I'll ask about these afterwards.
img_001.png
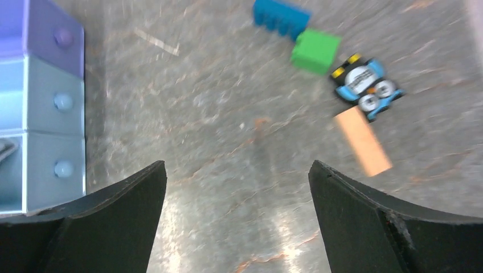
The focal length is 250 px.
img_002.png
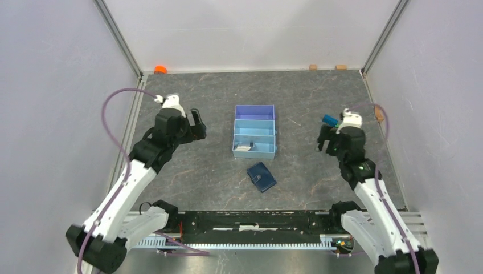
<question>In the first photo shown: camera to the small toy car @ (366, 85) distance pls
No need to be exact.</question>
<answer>28 cm</answer>
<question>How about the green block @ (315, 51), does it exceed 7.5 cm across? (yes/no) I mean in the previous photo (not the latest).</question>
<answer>no</answer>
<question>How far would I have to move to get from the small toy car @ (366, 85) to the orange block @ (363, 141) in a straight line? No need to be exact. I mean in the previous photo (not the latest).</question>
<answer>6 cm</answer>
